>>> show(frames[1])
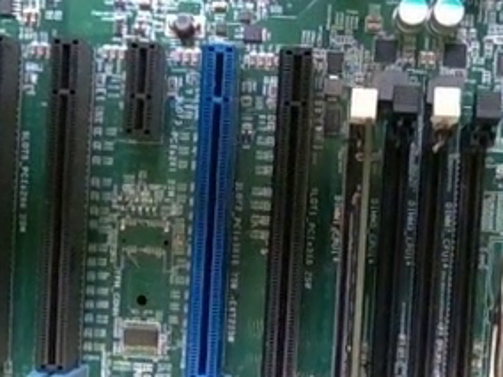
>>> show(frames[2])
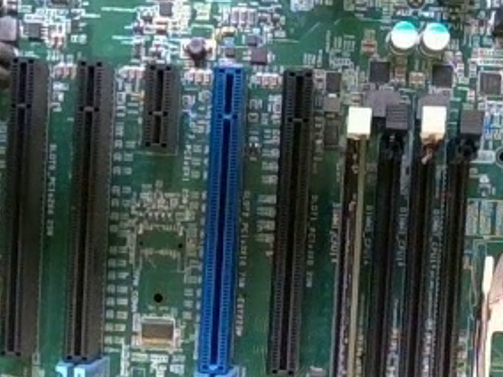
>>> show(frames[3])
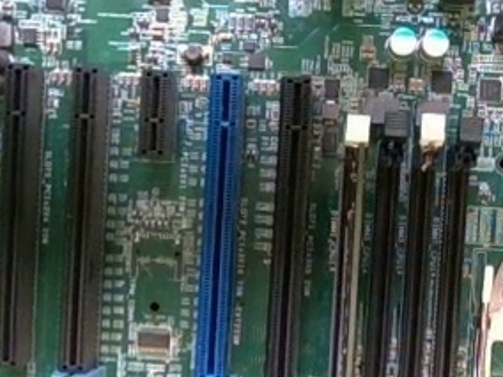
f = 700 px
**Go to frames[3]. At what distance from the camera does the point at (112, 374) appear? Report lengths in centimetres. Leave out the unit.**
21.2

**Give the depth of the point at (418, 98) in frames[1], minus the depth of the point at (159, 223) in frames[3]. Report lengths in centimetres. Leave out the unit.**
-3.9

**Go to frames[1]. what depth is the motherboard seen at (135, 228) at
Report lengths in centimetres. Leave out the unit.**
19.6

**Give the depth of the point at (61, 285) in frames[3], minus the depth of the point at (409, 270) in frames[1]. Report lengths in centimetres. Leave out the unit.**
2.8

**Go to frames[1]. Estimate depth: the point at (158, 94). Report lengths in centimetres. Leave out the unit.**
19.2

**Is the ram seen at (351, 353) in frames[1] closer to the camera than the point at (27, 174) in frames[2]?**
Yep

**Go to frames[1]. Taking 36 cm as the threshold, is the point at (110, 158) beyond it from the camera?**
Nope

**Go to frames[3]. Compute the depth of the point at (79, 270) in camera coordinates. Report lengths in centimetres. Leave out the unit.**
20.6

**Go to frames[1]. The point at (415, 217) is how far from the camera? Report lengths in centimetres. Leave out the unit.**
18.7

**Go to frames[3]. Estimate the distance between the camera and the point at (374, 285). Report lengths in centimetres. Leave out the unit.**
20.2

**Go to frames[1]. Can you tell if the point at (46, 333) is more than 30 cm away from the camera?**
Nope

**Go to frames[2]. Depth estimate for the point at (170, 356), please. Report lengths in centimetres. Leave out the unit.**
21.3

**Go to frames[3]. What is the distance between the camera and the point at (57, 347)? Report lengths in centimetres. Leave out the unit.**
21.3

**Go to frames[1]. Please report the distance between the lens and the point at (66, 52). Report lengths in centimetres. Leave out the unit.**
19.2

